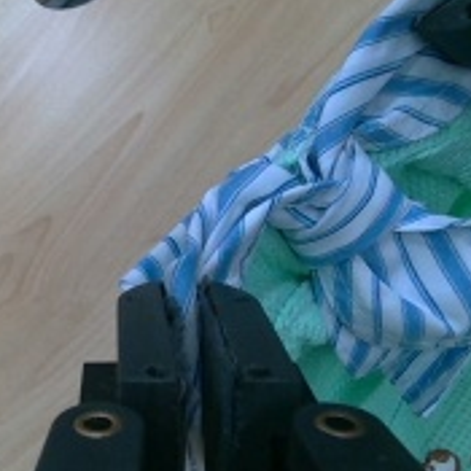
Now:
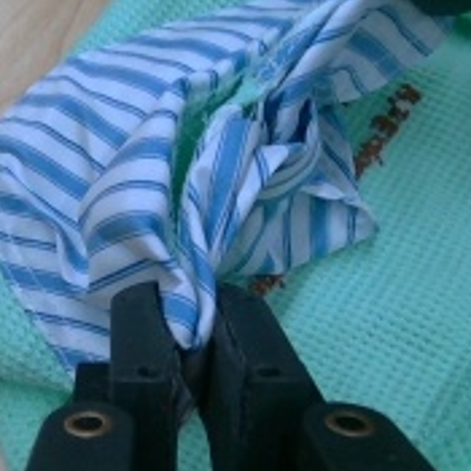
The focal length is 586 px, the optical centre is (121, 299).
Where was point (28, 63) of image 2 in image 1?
hidden
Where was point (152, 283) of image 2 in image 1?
moved
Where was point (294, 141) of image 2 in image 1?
moved
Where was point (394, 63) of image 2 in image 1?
moved
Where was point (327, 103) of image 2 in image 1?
moved
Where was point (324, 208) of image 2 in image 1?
moved
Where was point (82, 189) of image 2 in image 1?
out of view
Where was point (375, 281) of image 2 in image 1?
out of view
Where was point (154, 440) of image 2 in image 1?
on the gripper
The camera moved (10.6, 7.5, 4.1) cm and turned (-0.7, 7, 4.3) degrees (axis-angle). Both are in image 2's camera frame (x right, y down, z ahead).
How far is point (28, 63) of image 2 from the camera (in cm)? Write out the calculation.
Match in image 1: hidden, so can't triangulate
Estimated depth ≈ 19.4 cm
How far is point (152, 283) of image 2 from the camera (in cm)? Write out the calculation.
Match in image 1: it moved, so can't triangulate
Estimated depth ≈ 9.7 cm
